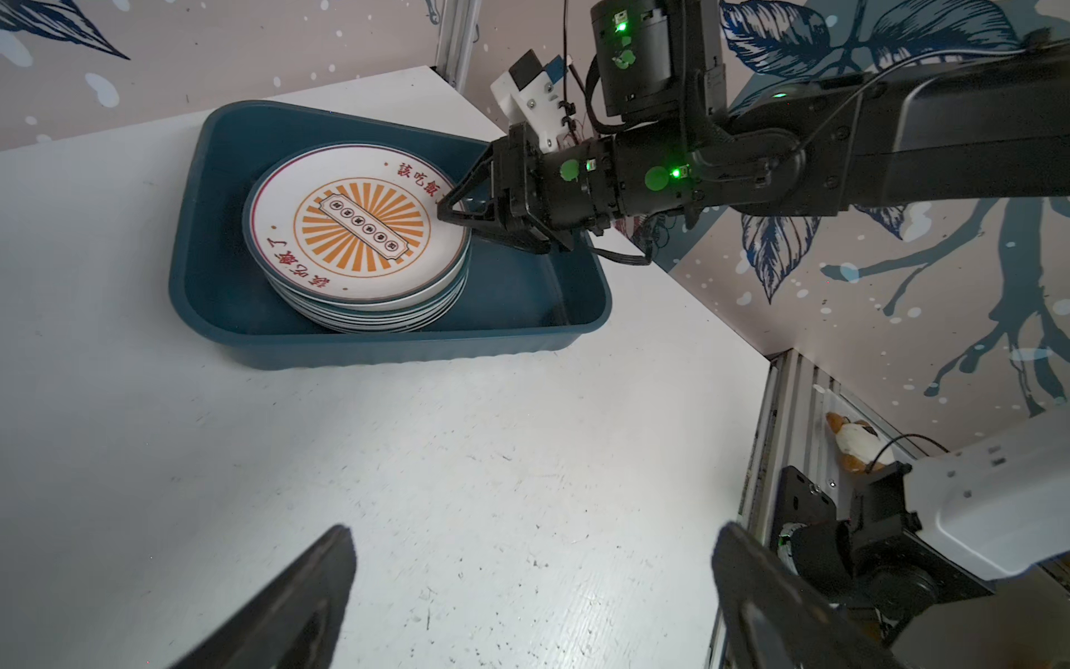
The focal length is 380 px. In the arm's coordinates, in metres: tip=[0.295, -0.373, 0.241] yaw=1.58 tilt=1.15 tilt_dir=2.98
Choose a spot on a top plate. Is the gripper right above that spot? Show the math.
Top plate: at (358, 227)
Where the gripper would land: (415, 601)
Offset right in the picture: about -0.105 m
Offset up in the picture: about 0.259 m
Picture right, in the arm's axes = (cos(yaw), sin(yaw)) = (cos(1.58), sin(1.58)) = (-0.009, 1.000)
Picture up, in the arm's axes = (-sin(yaw), cos(yaw)) = (-1.000, -0.009)
Move = offset right * picture right + offset up * picture up = -0.105 * (-0.009, 1.000) + 0.259 * (-1.000, -0.009) = (-0.258, -0.107) m
New position = tip + move = (0.295, -0.373) + (-0.258, -0.107) = (0.037, -0.480) m
Distance to move = sqrt((-0.258)^2 + (-0.107)^2) = 0.279 m
Lined up (within 0.02 m)? 0.279 >= 0.02, so no
